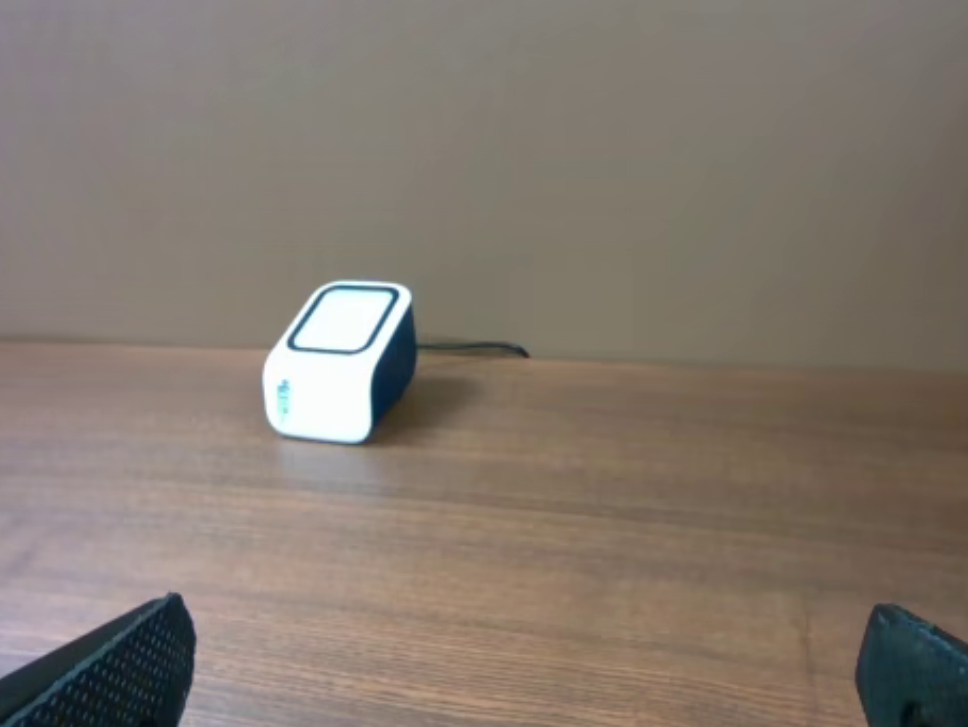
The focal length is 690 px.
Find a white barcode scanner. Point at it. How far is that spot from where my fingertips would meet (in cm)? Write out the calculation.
Where the fingertips would meet: pixel (525, 635), depth ≈ 9.5 cm
White barcode scanner: pixel (342, 359), depth ≈ 50.1 cm
Forward = object depth − fingertip depth = 50.1 − 9.5 = 40.6 cm
Right of the fingertips ≈ -13.3 cm
Down from the fingertips ≈ -5.1 cm
Total distance = √(forward² + right² + down²) = √(40.6² + (-13.3)² + (-5.1)²) = 43.0 cm
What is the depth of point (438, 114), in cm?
56.1
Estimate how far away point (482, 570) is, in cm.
38.2
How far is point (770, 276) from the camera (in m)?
0.573
